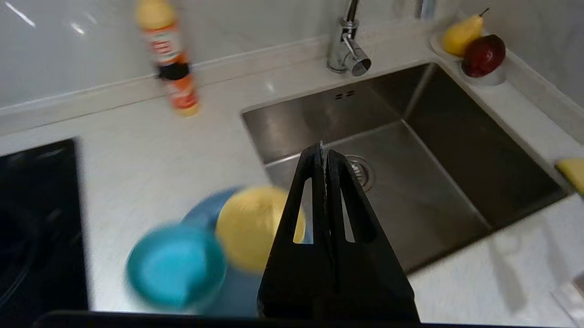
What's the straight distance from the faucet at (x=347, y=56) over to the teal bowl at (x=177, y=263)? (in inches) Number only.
20.6
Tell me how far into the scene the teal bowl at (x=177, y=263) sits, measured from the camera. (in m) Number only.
0.402
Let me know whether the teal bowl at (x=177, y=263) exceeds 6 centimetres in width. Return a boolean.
True
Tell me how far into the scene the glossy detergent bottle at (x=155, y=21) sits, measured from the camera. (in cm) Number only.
42.5
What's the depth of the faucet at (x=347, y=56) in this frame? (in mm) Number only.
644
